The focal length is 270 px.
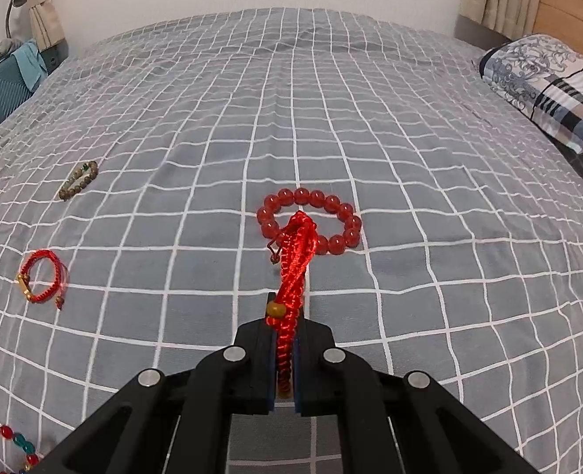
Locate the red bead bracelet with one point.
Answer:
[336,245]

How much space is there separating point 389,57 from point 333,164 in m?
0.57

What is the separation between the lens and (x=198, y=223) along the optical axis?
0.21 metres

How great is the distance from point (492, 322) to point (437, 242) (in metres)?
0.08

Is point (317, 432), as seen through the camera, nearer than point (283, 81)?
Yes

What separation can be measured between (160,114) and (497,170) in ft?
1.61

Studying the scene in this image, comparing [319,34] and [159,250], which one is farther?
[319,34]

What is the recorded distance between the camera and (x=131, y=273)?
179mm

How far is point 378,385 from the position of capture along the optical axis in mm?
66

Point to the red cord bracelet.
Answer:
[293, 265]

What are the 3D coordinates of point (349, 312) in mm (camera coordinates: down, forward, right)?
(50, 172, 39)

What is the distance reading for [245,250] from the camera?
199 mm

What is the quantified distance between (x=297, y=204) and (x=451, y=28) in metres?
1.18

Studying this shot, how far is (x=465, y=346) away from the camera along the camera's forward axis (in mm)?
152

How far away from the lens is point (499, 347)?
148mm

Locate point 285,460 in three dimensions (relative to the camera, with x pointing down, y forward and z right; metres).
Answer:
(0.124, 0.113, -0.003)

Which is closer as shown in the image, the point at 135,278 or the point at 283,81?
the point at 135,278

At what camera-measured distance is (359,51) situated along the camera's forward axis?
59.6 centimetres

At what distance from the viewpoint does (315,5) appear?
2.413 feet
